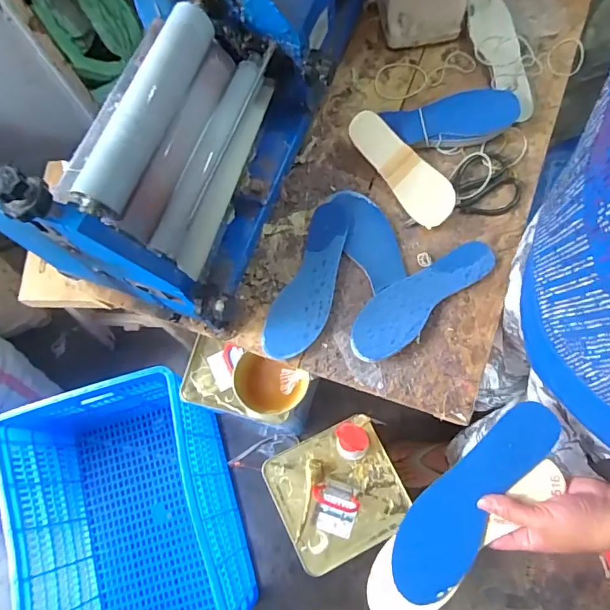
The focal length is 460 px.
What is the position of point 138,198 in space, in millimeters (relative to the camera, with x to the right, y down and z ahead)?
(-183, -116, 540)

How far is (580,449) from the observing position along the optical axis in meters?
0.47

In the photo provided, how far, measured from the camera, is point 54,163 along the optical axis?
107.3 centimetres

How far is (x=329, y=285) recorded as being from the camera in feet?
2.08

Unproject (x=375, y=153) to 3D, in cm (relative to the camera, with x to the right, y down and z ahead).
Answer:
(10.5, -21.5, 67.6)

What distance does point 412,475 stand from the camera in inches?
45.01

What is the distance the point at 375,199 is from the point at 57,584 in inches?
42.33

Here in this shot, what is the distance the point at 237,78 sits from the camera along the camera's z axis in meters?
0.62

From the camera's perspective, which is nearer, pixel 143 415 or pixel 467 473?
pixel 467 473

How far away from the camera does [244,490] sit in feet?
4.07

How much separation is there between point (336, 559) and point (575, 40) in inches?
38.64

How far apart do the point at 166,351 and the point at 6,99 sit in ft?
2.37

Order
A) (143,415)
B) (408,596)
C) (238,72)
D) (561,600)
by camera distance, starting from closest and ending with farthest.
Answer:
(408,596) < (238,72) < (561,600) < (143,415)

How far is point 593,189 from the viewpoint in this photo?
0.814 ft

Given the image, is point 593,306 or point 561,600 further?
point 561,600

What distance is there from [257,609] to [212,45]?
1.27m

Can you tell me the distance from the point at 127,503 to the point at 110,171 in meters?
1.02

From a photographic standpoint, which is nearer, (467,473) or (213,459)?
(467,473)

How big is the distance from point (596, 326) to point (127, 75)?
61.8 centimetres

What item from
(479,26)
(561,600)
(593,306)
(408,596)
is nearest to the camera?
(593,306)

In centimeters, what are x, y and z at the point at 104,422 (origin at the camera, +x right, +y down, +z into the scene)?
(-56.1, 33.8, 131.8)

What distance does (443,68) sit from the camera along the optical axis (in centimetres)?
75.0

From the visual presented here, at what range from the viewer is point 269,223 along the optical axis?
0.68m
